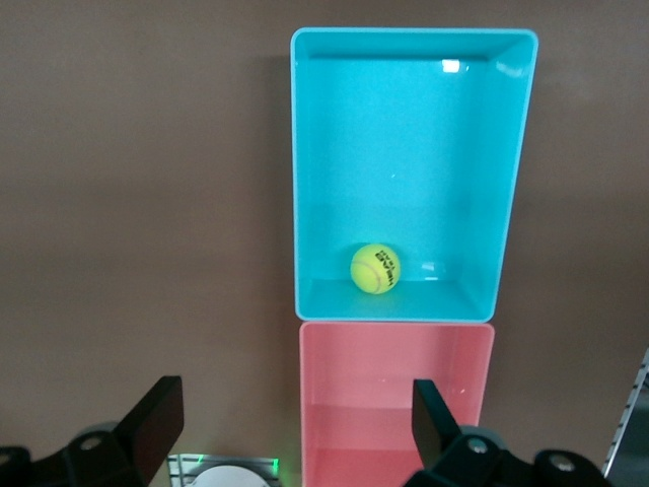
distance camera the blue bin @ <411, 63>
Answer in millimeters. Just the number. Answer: 477
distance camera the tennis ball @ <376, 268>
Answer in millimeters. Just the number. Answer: 505
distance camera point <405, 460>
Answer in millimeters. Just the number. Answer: 660
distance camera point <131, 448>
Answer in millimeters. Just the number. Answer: 113
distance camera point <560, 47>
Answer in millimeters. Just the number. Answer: 464
